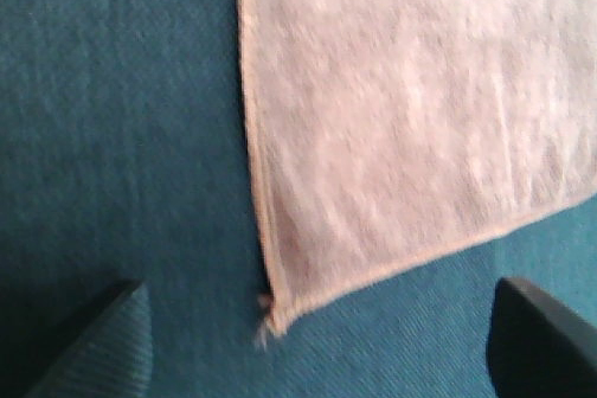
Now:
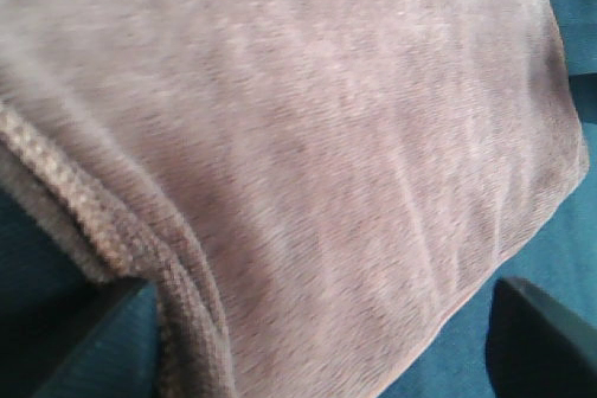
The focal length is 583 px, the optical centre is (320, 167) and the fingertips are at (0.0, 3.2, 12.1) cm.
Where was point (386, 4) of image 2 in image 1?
out of view
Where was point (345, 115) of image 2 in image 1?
[468, 32]
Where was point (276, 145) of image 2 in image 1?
[424, 31]
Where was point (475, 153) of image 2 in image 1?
[553, 107]
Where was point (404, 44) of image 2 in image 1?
[513, 0]
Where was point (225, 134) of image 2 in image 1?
[397, 10]
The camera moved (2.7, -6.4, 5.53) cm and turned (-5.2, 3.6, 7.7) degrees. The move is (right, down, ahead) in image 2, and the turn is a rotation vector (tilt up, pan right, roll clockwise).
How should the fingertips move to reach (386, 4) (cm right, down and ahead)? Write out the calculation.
Match in image 1: out of view, so can't triangulate
Depth ≈ 18.8 cm
Right of the camera = (x - centre x) × depth / focal length = (386 - 320) × 18.8 / 583 = 2.1 cm
Down from the camera = (y - centre y) × depth / focal length = (4 - 167) × 18.8 / 583 = -5.3 cm
From the fingertips = (right, down, depth) - fingertips = (2.1, -5.3, 18.8) - (0.0, 3.2, 12.1) = (2.1, -8.5, 6.7) cm
Between the fingers? no
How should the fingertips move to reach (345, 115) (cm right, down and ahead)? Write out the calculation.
Match in image 1: (468, 32)
Lens distortion: small
Without the rotation = (468, 32) rotated by (5.2, -3.6, -7.7) degrees = (410, -39)
Disparity in y = -39 - 115 = -154 px
Pixels from centre = -39 - 167 = -206 px
Depth = (focal length × move down - pixels from centre × move ahead) / disparity = (583 × (-6.4) - (-206) × 5.53) / (-154) = (-3731.2 - (-1139.18)) / (-154) = -2592.02 / (-154) = 16.8 cm
Right of the camera = (x - centre x) × depth / focal length = (345 - 320) × 16.8 / 583 = 0.7 cm
Down from the camera = (y - centre y) × depth / focal length = (115 - 167) × 16.8 / 583 = -1.5 cm
From the fingertips = (right, down, depth) - fingertips = (0.7, -1.5, 16.8) - (0.0, 3.2, 12.1) = (0.7, -4.7, 4.7) cm
Between the fingers? no
